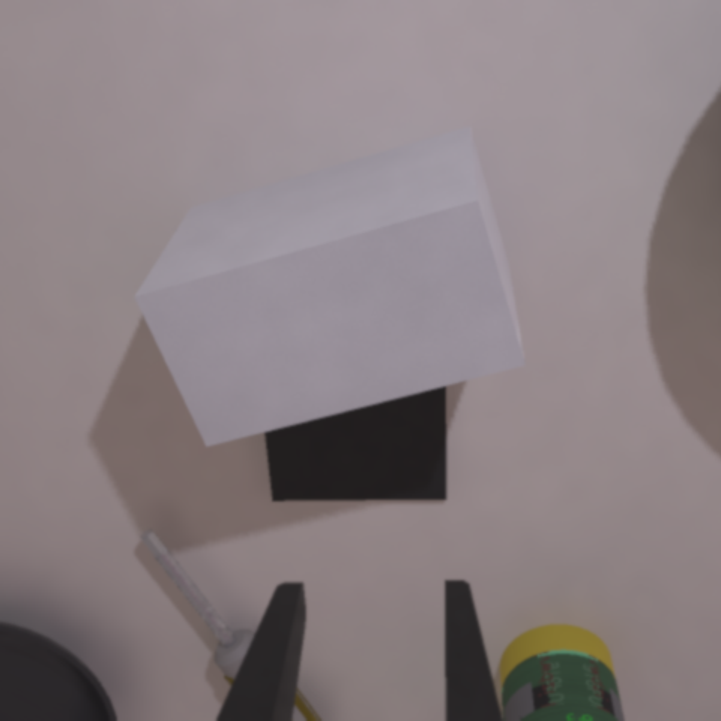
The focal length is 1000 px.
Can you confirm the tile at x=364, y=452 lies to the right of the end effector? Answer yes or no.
No
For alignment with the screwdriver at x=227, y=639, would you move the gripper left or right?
Left
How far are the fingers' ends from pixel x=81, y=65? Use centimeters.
Around 24.1 cm
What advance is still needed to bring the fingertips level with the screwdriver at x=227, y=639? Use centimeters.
Around 20.4 cm
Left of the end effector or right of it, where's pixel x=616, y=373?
Right
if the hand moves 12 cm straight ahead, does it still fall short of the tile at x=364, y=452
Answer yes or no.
Yes
